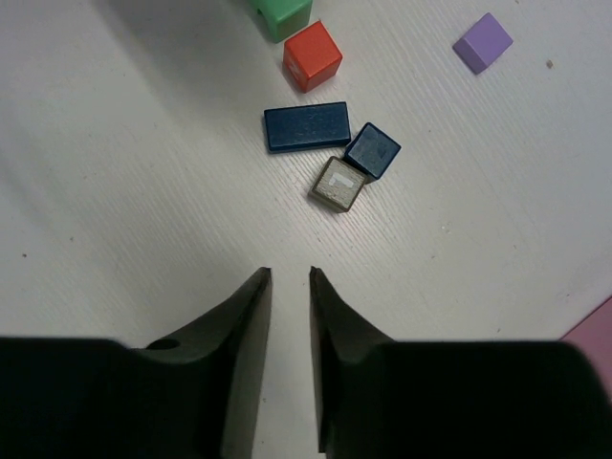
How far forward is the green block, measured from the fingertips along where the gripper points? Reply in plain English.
190 mm or so.
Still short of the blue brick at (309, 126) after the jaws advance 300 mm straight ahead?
no
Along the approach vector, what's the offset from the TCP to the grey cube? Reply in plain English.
106 mm along the approach axis.
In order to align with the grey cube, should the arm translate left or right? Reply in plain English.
Right!
